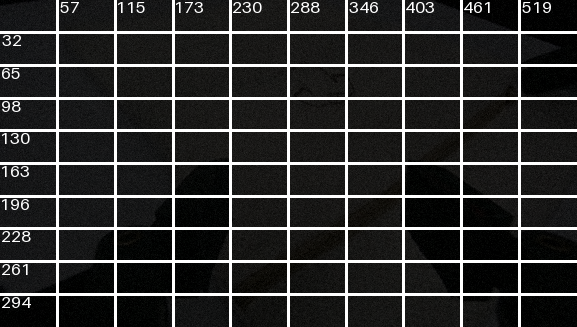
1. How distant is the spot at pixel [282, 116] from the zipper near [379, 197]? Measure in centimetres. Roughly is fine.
10 cm
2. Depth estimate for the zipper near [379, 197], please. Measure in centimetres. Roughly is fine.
18 cm
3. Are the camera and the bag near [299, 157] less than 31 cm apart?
yes
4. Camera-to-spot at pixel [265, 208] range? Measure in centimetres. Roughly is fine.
17 cm
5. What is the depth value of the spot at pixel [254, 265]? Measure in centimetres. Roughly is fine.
15 cm
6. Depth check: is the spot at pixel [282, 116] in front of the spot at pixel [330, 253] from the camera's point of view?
no
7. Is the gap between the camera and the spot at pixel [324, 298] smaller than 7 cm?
no
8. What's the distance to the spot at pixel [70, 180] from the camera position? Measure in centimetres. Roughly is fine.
18 cm
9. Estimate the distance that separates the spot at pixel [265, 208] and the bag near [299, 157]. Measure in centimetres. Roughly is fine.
5 cm
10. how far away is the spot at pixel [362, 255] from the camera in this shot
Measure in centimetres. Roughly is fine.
16 cm
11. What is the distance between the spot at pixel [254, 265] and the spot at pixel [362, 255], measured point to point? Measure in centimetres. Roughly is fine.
6 cm
